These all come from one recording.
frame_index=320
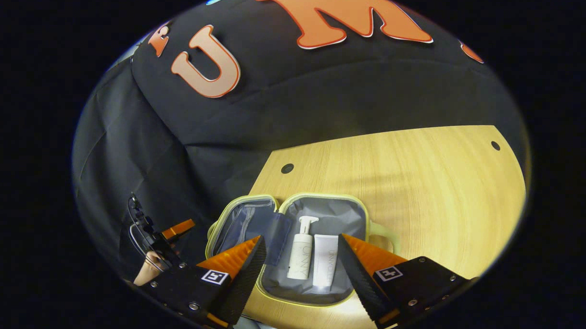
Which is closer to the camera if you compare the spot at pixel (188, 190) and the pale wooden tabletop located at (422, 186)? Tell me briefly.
the pale wooden tabletop located at (422, 186)
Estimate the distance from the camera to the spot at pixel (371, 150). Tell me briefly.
Estimated at 46.0 cm.
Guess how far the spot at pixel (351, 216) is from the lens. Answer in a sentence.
The camera is 32.2 cm from the spot at pixel (351, 216).
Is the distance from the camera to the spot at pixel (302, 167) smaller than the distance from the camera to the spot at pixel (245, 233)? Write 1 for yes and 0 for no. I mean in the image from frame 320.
0
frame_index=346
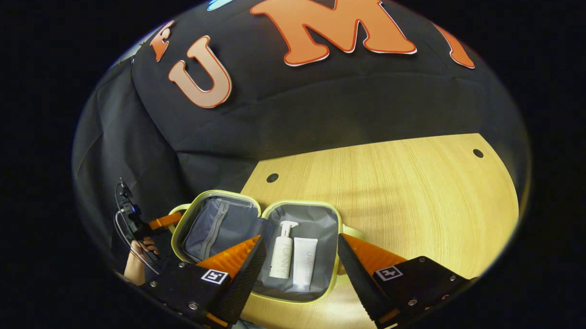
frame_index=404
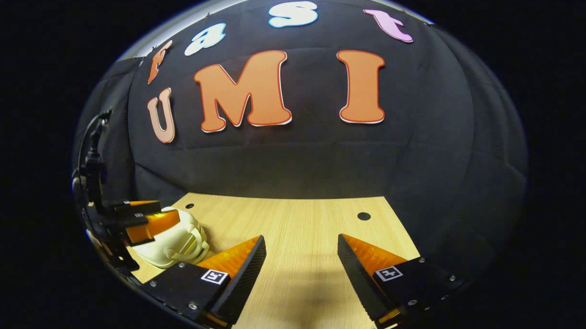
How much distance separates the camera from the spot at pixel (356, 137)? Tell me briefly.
Close to 50.9 cm.
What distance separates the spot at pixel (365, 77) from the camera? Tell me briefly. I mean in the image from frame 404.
Roughly 39.7 cm.
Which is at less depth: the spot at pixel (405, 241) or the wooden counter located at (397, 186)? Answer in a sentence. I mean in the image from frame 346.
The spot at pixel (405, 241) is closer to the camera.
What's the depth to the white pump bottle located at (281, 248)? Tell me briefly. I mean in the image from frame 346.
Somewhere near 31.8 cm.
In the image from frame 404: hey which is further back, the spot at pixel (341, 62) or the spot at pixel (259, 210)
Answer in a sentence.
The spot at pixel (259, 210) is further away.
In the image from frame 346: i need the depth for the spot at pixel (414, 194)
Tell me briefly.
Close to 32.1 cm.
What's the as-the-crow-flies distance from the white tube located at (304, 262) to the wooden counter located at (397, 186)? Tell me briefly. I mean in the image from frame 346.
Around 33.8 cm.
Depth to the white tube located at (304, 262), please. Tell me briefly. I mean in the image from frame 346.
Depth: 28.7 cm.
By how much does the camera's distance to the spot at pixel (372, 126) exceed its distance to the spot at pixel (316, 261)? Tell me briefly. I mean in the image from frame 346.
Approximately 16.0 cm.
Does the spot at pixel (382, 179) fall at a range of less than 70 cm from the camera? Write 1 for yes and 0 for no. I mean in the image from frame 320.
1
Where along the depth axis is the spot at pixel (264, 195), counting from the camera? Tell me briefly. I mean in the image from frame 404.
About 67.9 cm.
